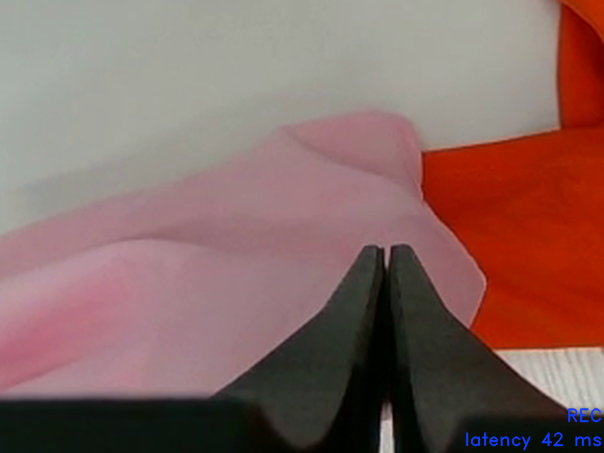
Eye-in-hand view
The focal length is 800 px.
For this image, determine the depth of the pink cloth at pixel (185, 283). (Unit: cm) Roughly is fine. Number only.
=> 41
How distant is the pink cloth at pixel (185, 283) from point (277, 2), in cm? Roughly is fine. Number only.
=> 16
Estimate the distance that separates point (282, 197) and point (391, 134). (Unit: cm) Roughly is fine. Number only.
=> 7
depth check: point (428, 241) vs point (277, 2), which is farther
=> point (277, 2)
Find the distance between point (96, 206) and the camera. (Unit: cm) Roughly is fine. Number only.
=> 44
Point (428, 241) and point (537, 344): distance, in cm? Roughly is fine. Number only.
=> 8
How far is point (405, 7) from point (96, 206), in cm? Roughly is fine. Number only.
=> 20
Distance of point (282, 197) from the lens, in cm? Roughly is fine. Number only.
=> 41
